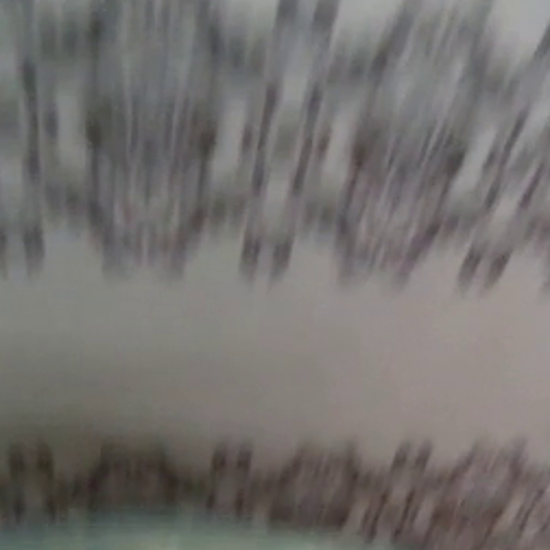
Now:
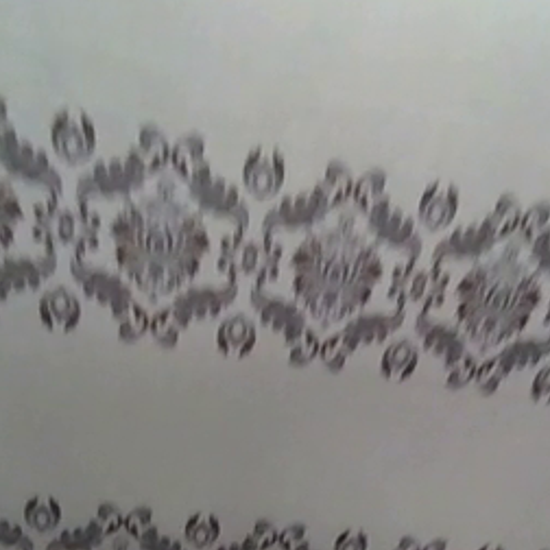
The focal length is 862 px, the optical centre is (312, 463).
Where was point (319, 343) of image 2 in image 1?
out of view
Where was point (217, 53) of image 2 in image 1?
out of view
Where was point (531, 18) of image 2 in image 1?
out of view
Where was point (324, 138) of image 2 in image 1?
out of view
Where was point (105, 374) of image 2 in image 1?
out of view
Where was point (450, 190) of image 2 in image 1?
out of view
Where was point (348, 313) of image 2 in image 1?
out of view
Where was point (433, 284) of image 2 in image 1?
out of view
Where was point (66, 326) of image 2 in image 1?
out of view
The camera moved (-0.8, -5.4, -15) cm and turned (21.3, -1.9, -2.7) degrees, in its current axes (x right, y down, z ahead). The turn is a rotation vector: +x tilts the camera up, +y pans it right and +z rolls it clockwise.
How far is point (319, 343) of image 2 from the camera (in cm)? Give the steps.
Same point in image 1: out of view, so can't triangulate
Estimated depth ≈ 30.5 cm
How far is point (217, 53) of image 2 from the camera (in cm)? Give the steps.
Same point in image 1: out of view, so can't triangulate
Estimated depth ≈ 26.0 cm
